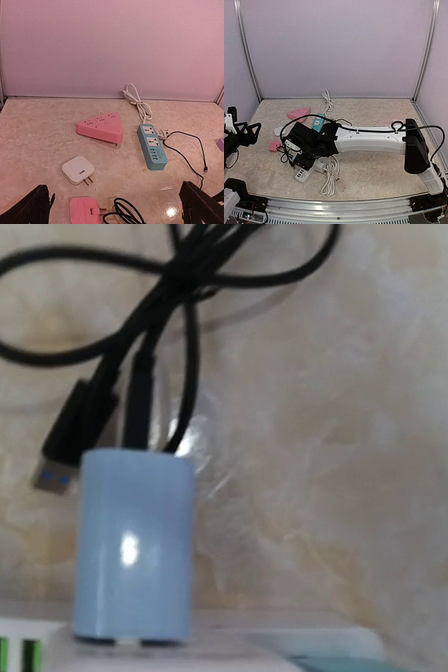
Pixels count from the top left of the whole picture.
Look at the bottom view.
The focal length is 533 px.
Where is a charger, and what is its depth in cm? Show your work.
Position in the image: (132, 540)
Edges: (131, 639), (138, 451)
Apparent size = sqrt((138 - 131)^2 + (639 - 451)^2) = 188 px
Physical size ≈ 4.2 cm
Depth = focal length * physical size / apparent size = 533 * 4.2 / 188 = 11.9 cm
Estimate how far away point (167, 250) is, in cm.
20.1
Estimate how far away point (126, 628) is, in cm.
11.0
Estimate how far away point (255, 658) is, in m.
0.106
